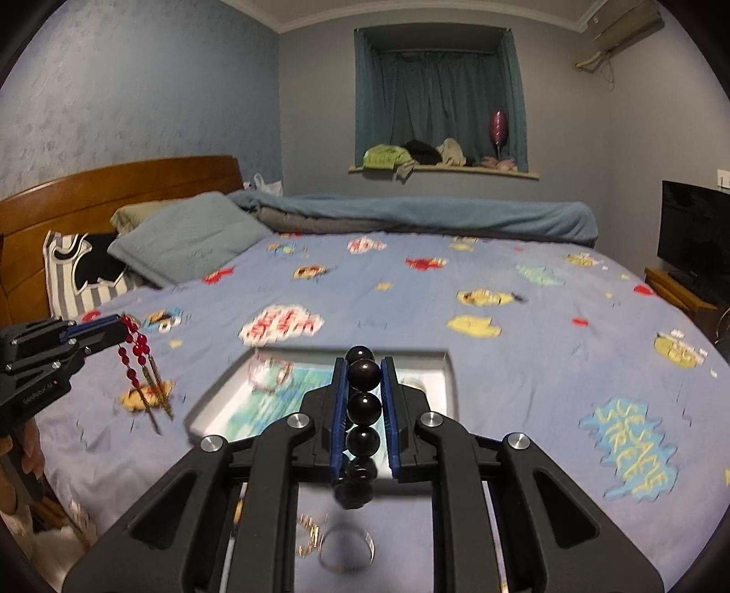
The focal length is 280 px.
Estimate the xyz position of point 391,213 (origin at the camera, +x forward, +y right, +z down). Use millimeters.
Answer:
(1187, 133, -375)

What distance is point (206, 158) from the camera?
1.39 metres

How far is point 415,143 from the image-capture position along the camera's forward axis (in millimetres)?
2251

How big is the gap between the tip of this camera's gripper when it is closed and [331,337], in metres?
0.36

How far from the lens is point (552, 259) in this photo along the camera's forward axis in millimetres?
779

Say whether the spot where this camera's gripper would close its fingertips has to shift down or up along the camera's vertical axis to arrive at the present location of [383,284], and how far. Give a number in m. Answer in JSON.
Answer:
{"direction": "up", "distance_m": 0.072}

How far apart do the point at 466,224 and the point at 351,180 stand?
147.1 centimetres

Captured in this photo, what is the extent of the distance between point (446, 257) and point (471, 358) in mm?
531

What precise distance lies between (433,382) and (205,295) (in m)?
0.61

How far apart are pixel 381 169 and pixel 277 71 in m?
1.47

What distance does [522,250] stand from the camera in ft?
2.92

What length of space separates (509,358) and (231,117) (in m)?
2.18

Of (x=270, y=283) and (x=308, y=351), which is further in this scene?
(x=270, y=283)

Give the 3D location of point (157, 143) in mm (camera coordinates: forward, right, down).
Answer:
(1057, -1119, -856)

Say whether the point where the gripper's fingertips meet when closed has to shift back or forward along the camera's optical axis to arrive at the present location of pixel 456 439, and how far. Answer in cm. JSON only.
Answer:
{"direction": "back", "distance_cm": 6.5}

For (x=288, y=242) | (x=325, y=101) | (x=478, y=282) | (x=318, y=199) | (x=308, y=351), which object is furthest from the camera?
(x=325, y=101)

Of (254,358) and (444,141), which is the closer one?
(254,358)

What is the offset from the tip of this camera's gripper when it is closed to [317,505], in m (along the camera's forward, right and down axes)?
(0.069, -0.040, 0.147)

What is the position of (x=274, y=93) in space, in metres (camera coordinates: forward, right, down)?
(1.976, -0.797, -1.885)

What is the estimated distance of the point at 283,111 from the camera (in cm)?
211.5

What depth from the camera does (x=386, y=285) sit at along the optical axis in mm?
686

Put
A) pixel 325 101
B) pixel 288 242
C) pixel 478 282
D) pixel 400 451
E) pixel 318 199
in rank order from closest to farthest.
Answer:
1. pixel 400 451
2. pixel 478 282
3. pixel 288 242
4. pixel 318 199
5. pixel 325 101

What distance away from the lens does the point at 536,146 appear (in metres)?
1.70

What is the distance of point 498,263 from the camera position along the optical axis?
775 mm

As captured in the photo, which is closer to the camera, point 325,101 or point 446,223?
point 446,223

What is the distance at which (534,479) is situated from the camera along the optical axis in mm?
45

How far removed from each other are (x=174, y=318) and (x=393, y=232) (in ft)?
3.09
